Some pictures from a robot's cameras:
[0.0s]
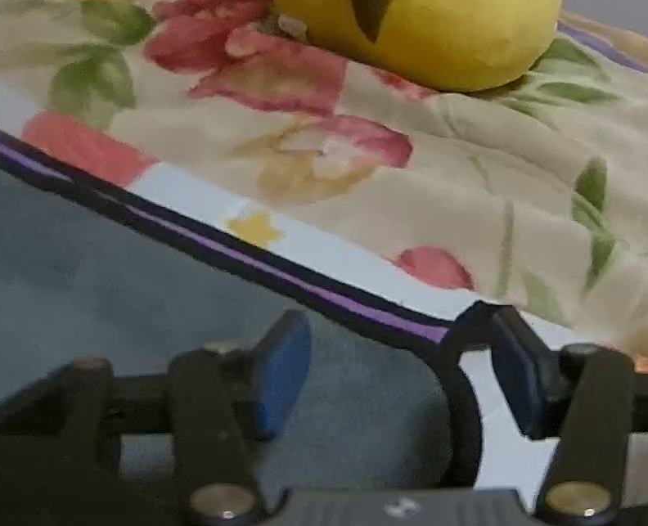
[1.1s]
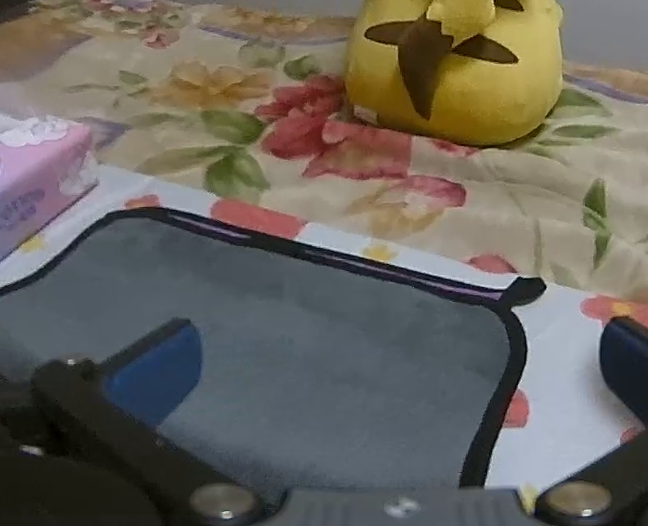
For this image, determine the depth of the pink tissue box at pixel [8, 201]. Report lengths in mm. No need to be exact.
385 mm
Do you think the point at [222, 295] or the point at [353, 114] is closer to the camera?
The point at [222, 295]
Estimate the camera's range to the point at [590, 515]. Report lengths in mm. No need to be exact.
55 mm
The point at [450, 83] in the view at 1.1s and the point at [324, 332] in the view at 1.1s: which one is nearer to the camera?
The point at [324, 332] in the view at 1.1s
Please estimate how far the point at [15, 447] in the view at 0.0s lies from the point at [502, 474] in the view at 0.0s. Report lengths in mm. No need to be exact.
167 mm
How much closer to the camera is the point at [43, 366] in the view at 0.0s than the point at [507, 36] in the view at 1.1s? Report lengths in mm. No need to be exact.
365 mm
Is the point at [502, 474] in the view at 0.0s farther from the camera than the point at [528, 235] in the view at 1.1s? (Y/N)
N
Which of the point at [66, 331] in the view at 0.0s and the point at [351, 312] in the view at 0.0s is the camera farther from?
The point at [351, 312] in the view at 0.0s
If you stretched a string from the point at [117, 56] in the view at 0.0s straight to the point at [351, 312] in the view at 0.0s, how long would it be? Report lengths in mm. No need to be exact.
278 mm
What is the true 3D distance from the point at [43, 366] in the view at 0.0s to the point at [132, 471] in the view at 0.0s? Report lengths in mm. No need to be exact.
51 mm
